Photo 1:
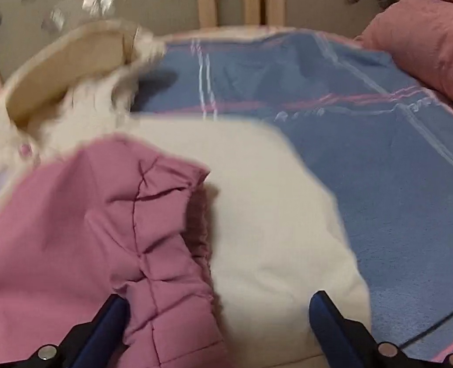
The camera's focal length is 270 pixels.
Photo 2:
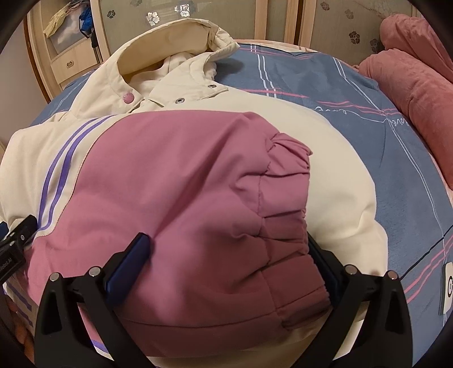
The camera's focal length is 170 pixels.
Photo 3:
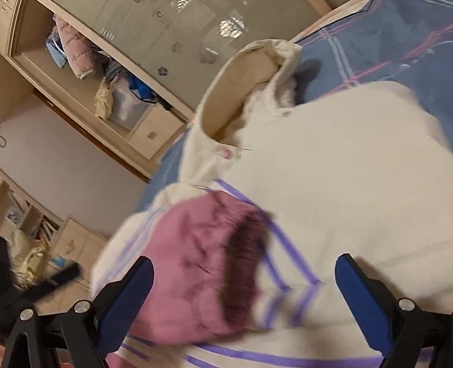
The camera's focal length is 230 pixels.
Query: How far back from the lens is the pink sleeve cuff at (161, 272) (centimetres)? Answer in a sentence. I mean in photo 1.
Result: The depth is 10 cm.
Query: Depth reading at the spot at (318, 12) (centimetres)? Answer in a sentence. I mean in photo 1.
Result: It's 77 cm away.
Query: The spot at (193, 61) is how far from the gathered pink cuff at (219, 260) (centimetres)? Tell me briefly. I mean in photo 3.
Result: Around 95 cm, point to point.
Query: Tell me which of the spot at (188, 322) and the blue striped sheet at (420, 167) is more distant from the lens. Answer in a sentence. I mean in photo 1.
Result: The blue striped sheet at (420, 167) is farther.
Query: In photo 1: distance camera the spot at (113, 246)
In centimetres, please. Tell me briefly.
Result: Estimated at 10 cm.
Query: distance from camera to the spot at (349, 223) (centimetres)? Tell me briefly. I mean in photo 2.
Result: 9 cm, roughly.
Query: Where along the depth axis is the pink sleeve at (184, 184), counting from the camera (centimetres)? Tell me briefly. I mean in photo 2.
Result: 9 cm.
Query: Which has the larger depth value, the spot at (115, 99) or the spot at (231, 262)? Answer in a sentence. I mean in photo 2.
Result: That's the spot at (115, 99).
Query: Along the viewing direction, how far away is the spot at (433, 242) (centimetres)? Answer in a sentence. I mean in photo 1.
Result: The spot at (433, 242) sits about 18 cm away.
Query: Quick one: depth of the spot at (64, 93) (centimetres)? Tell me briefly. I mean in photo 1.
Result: 33 cm or so.
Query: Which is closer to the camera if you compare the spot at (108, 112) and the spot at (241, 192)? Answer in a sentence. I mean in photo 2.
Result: Pretty sure it's the spot at (241, 192).
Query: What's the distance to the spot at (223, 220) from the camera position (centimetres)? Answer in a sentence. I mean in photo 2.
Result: It's roughly 8 cm from the lens.
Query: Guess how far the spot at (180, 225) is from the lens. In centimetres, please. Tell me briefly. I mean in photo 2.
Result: Somewhere near 9 cm.
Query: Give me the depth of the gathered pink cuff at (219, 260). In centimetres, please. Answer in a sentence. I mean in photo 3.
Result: That's 17 cm.
